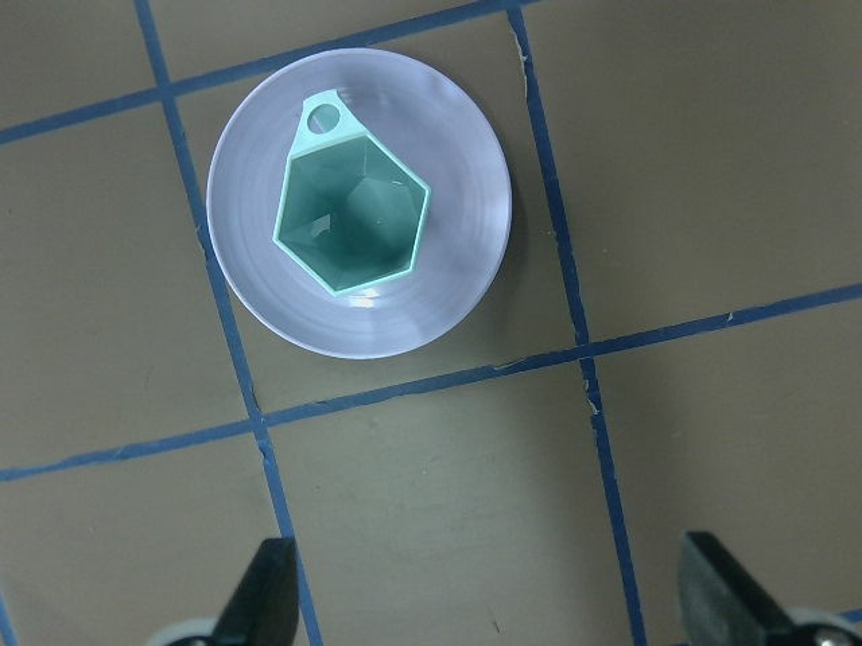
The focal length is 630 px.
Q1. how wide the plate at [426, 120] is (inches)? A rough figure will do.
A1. 8 in

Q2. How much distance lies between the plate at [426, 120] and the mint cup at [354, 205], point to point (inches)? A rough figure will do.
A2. 3 in

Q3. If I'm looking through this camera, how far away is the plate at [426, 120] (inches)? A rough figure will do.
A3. 16 in

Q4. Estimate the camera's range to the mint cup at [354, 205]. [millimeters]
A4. 432 mm

